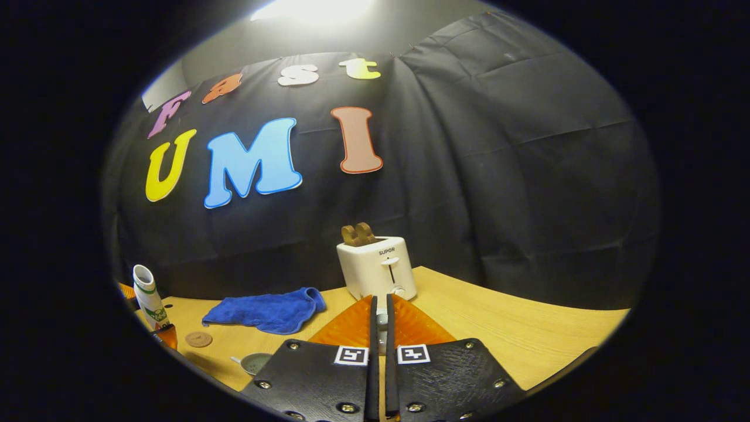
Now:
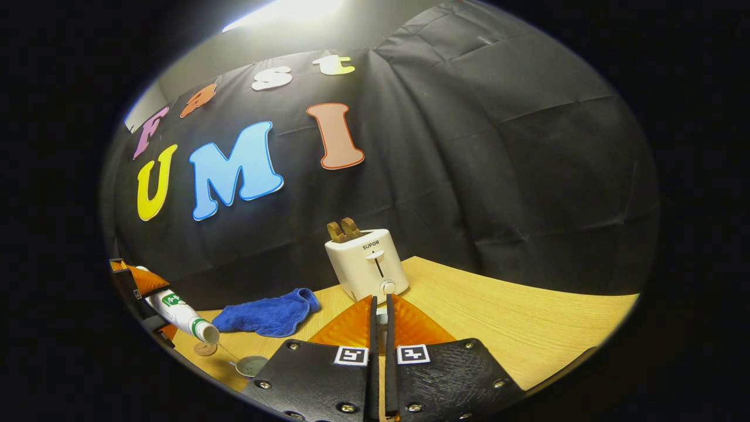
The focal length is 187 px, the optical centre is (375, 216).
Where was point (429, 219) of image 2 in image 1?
[439, 230]
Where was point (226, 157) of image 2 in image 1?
[246, 148]
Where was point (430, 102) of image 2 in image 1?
[453, 117]
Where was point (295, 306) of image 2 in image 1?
[300, 304]
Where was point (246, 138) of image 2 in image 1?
[269, 132]
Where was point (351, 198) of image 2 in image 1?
[366, 203]
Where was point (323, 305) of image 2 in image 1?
[328, 306]
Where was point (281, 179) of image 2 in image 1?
[300, 177]
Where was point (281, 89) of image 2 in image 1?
[307, 88]
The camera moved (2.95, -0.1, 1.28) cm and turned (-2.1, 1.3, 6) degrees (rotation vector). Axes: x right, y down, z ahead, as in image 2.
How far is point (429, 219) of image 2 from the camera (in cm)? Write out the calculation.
Match in image 1: (439, 230)
Lens distortion: small
Without the rotation = (439, 230) rotated by (2.1, -1.3, -6) degrees = (435, 217)
Parallax in x = 435 - 429 = 6 px, too small to triangulate
Depth ≈ 62.1 cm
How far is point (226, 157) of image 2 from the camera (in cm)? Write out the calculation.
Match in image 1: (246, 148)
Lens distortion: too large to triangulate
Depth ≈ 46.3 cm
